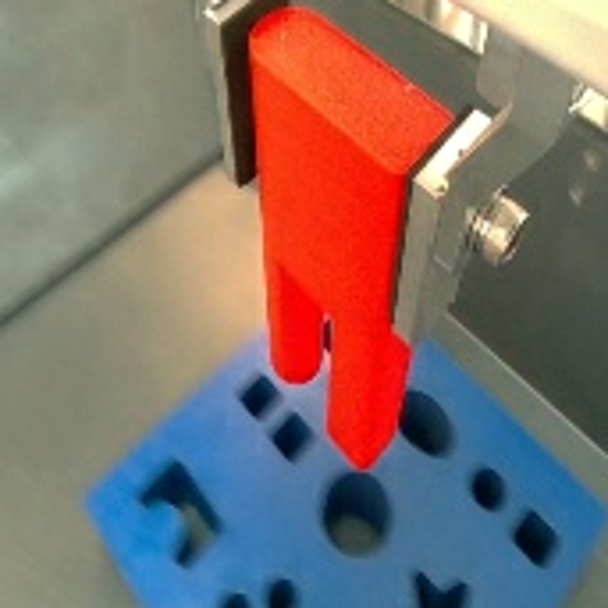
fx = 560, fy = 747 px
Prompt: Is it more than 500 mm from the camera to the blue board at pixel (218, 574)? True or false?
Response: false

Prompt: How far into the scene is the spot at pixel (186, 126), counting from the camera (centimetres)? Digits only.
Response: 57.7

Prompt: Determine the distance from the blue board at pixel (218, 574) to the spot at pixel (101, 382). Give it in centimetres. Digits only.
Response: 18.7

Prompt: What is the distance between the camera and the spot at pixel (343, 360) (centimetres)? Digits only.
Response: 15.5

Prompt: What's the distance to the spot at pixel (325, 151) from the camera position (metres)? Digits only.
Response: 0.123

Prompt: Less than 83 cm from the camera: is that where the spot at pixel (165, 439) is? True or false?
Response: true

